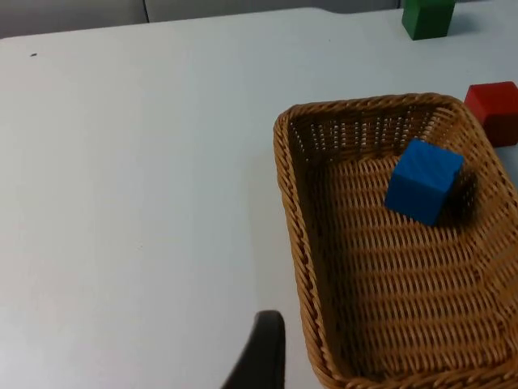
**Question:** Does the blue cube near (x=426, y=169) measure less than 22 millimeters from side to side? Yes or no?
**Answer:** No.

**Question:** I want to know how far the basket near (x=409, y=303) is from the blue cube near (x=426, y=169). Use mm.
**Answer:** 120

**Question:** Measure longest side of the blue cube near (x=426, y=169). Use mm.
**Answer:** 70

**Question:** Depth-wise, which is further back, the green cube near (x=426, y=18) or the basket?
**Answer:** green cube

**Question:** What's the depth of the blue cube near (x=426, y=169) in this frame (mm)?
**Answer:** 447

